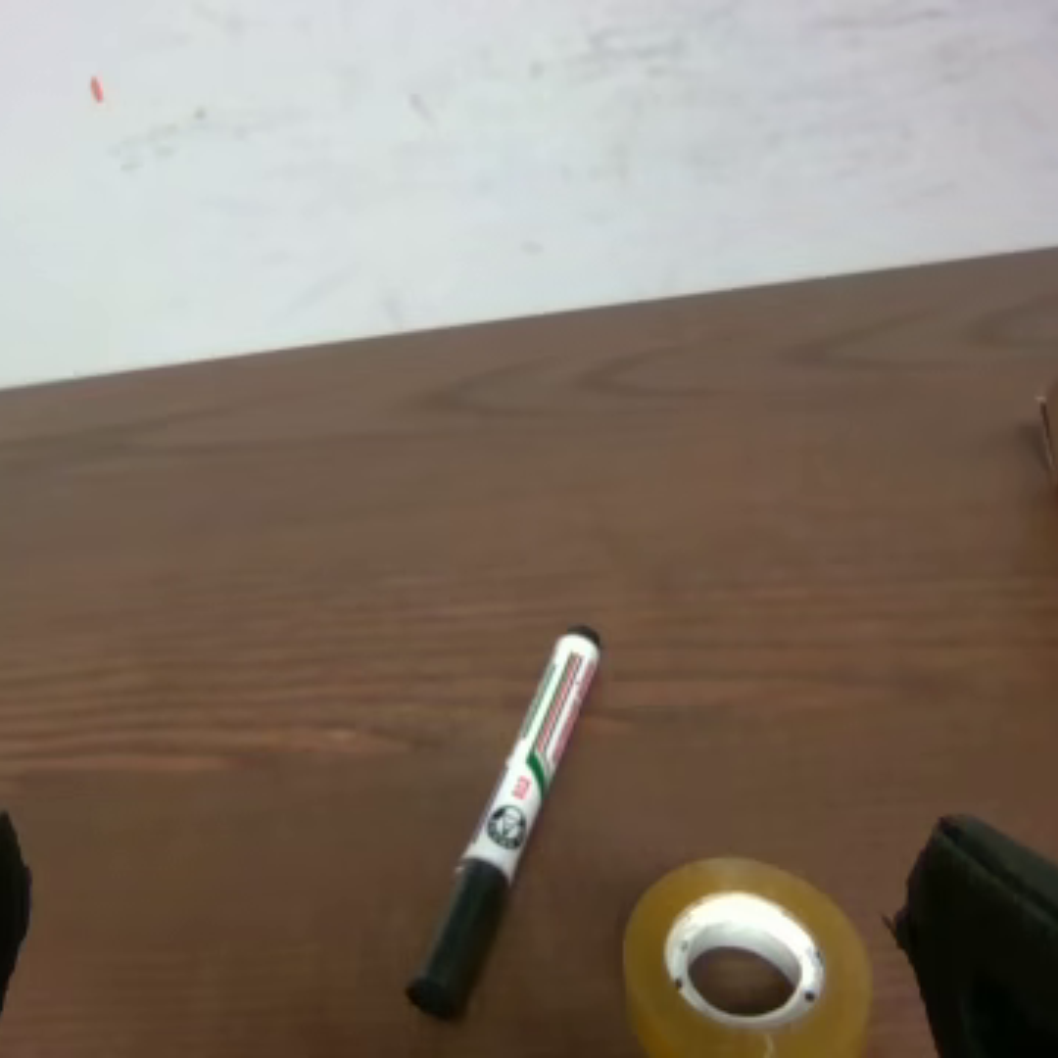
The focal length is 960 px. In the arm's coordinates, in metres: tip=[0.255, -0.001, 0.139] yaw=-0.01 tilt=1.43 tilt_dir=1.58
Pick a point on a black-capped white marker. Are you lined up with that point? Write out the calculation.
Black-capped white marker: at (486, 871)
Going straight down, the gripper lands: below the picture
Error right in the picture ≈ -0.010 m
Error up in the picture ≈ 0.102 m
Picture right, in the arm's axes = (cos(yaw), sin(yaw)) = (cos(-0.01), sin(-0.01)) = (1.000, -0.010)
Picture up, in the arm's axes = (-sin(yaw), cos(yaw)) = (0.010, 1.000)
Move = error right * picture right + error up * picture up = -0.010 * (1.000, -0.010) + 0.102 * (0.010, 1.000) = (-0.009, 0.102) m
Goal = tip + move = (0.255, -0.001) + (-0.009, 0.102) = (0.246, 0.101) m
Distance to move = sqrt((-0.009)^2 + 0.102^2) = 0.102 m
Lined up (within 0.02 m)? 0.102 >= 0.02, so no
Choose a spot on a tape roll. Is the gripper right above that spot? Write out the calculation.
Tape roll: at (739, 906)
Going straight down, the gripper lands: below the picture
Error right in the picture ≈ 0.052 m
Error up in the picture ≈ 0.081 m
Picture right, in the arm's axes = (cos(yaw), sin(yaw)) = (cos(-0.01), sin(-0.01)) = (1.000, -0.010)
Picture up, in the arm's axes = (-sin(yaw), cos(yaw)) = (0.010, 1.000)
Move = error right * picture right + error up * picture up = 0.052 * (1.000, -0.010) + 0.081 * (0.010, 1.000) = (0.053, 0.080) m
Goal = tip + move = (0.255, -0.001) + (0.053, 0.080) = (0.308, 0.079) m
Distance to move = sqrt(0.053^2 + 0.080^2) = 0.096 m
Lined up (within 0.02 m)? 0.096 >= 0.02, so no
